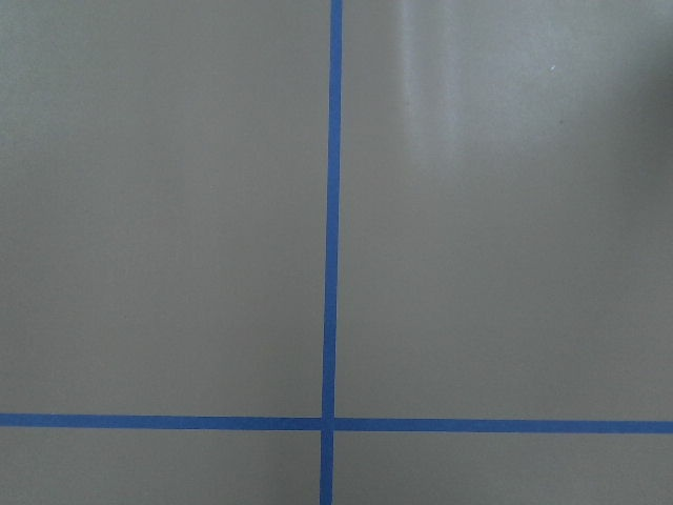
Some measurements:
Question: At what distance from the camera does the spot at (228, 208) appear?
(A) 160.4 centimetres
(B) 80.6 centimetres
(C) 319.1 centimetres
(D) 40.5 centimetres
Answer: (D) 40.5 centimetres

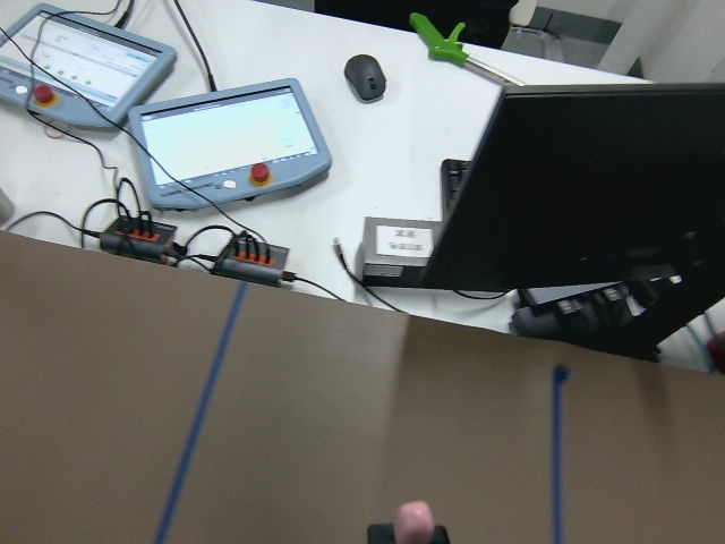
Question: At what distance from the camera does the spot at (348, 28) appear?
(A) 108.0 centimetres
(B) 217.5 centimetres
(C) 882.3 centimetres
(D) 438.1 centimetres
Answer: (A) 108.0 centimetres

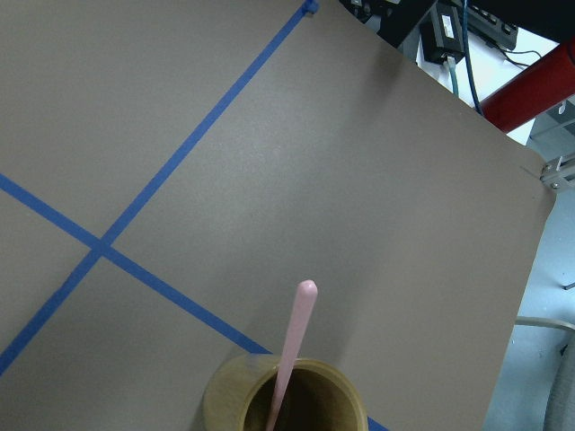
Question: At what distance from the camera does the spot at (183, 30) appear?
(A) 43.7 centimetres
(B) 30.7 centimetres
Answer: (A) 43.7 centimetres

